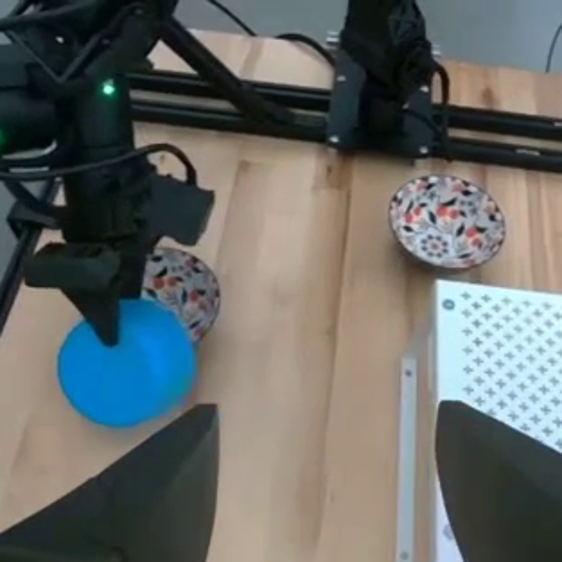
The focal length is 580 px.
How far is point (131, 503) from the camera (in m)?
0.066
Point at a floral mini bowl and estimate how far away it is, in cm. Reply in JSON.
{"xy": [447, 221], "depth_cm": 64.3}
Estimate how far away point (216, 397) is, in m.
0.559
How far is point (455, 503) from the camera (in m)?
0.096
